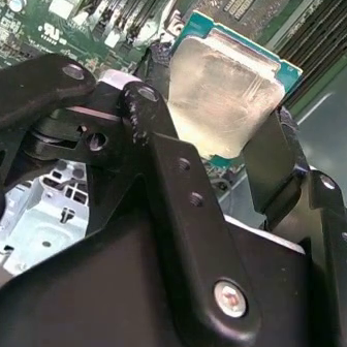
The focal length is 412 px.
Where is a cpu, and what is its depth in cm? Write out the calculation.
Pixel: (226, 84)
Edges: (168, 64), (263, 119)
Apparent size = √((263 - 168)² + (119 - 64)²) = 110 px
True size ≈ 4.0 cm
Distance = focal length × true size / apparent size = 412 × 4.0 / 110 = 15.0 cm
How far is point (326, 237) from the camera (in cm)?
9.1
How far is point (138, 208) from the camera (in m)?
0.08
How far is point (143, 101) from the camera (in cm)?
10.8
